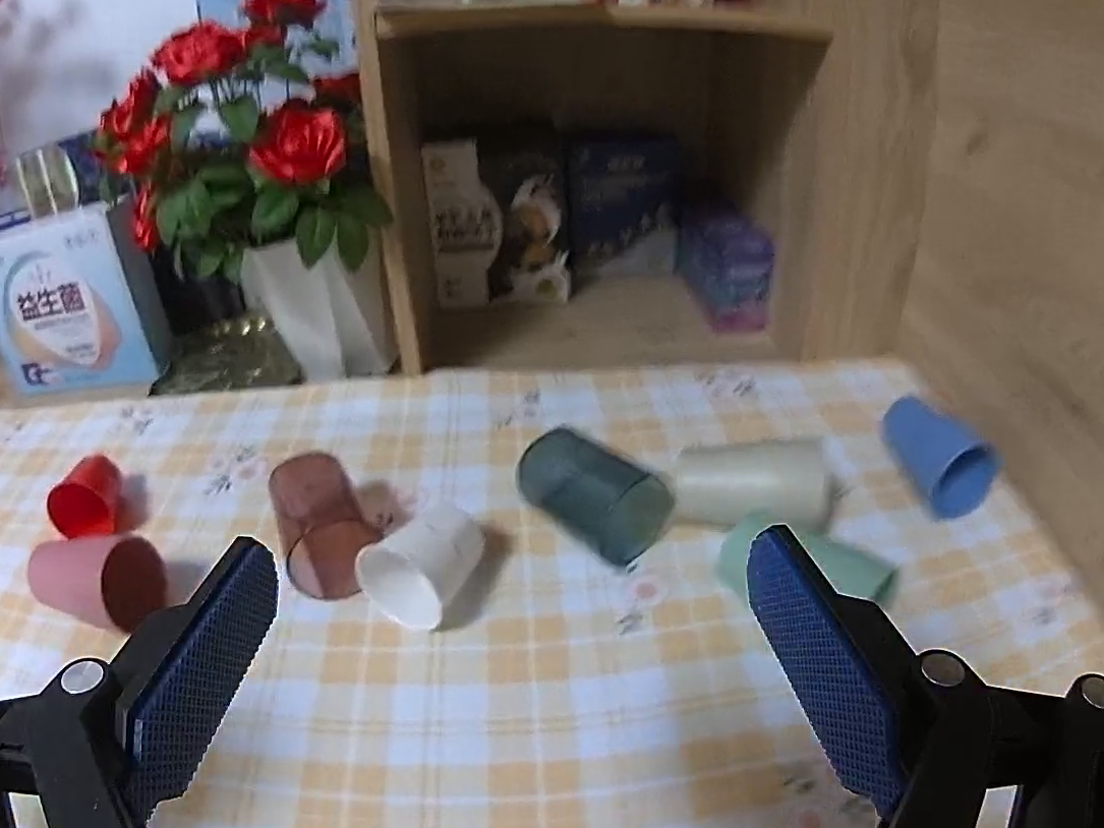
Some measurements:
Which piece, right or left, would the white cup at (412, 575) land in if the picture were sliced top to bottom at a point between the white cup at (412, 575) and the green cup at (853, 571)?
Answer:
Left.
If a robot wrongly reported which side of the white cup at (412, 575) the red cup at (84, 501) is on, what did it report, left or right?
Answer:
Right.
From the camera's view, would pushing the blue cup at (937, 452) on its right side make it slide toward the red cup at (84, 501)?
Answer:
Yes.
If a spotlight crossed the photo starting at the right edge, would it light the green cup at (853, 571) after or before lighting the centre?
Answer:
Before.
